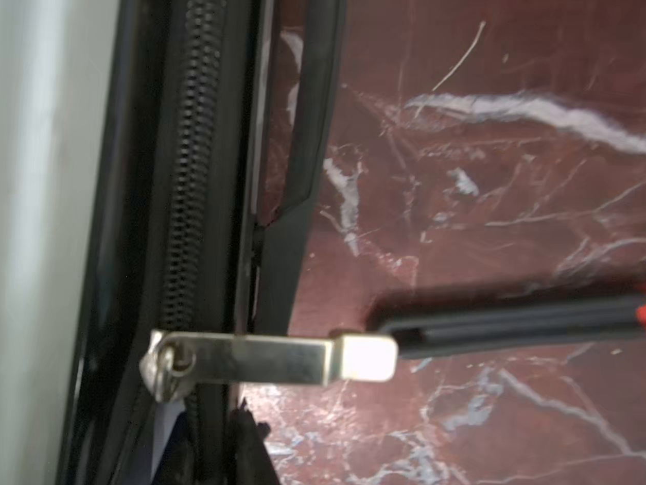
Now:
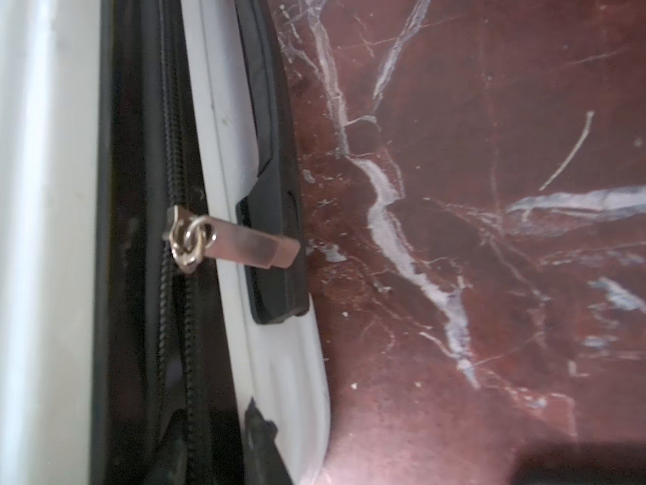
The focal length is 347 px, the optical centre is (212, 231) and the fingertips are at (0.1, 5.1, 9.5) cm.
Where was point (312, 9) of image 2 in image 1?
out of view
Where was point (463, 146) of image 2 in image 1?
[383, 36]
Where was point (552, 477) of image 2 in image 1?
[396, 313]
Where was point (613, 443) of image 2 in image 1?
[435, 287]
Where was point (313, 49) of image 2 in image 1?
out of view
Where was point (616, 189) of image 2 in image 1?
[482, 96]
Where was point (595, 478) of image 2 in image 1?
[421, 311]
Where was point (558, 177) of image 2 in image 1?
[448, 79]
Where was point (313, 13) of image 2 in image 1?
out of view
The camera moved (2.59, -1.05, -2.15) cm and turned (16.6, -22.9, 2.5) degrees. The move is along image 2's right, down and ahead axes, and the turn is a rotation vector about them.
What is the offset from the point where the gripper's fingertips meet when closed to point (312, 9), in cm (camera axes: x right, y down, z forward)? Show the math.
In image 1: out of view, so can't triangulate
Estimated depth: about 22.8 cm
Right of the camera: about 6.6 cm
Down from the camera: about -13.6 cm
Offset = (right, down, depth) - fingertips = (6.6, -13.6, 22.8) - (0.1, 5.1, 9.5) = (6.5, -18.7, 13.3) cm
Between the fingers? no
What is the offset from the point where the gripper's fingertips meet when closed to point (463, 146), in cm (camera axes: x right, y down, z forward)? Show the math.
In image 1: (383, 36)
Lens distortion: small
Corrected for the turn = (383, 36) rotated by (-16.6, 22.9, -2.5) degrees = (557, 102)
Shift in x = 557 - 463 = 94 px
Pixels from centre = 557 - 212 = 345 px
Depth = (focal length * move right - pixels from centre * move ahead) / shift = (347 * 2.59 - 345 * (-2.15)) / 94 = (898.73 - (-741.75)) / 94 = 1640.48 / 94 = 17.5 cm
Right of the camera: about 12.7 cm
Down from the camera: about -4.0 cm
Offset = (right, down, depth) - fingertips = (12.7, -4.0, 17.5) - (0.1, 5.1, 9.5) = (12.6, -9.1, 8.0) cm
Between the fingers? no
